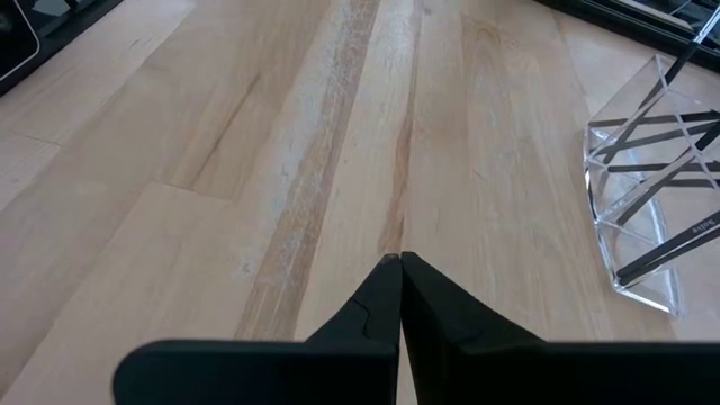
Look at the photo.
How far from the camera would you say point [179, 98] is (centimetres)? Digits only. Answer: 22.9
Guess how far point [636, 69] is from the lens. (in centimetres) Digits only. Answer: 46.7
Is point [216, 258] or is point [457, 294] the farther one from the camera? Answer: point [216, 258]
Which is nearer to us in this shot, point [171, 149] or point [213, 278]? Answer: point [213, 278]
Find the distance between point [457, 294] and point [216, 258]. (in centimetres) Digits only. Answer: 13.5
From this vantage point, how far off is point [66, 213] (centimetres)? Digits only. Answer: 16.9
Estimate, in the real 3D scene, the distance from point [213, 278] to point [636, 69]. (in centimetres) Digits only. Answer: 56.1
